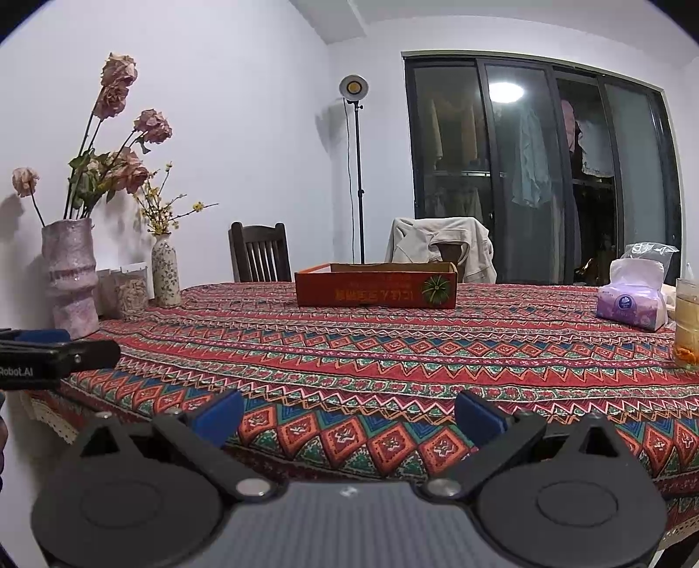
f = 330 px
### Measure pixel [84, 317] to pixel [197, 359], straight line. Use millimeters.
359 millimeters.

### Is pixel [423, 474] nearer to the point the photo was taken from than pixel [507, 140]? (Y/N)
Y.

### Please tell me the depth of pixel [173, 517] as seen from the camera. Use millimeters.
42 millimeters.

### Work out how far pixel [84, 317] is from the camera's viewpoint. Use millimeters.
489 millimeters.

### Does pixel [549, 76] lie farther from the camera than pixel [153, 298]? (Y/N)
Y.

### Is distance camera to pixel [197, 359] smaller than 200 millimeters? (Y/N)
N.

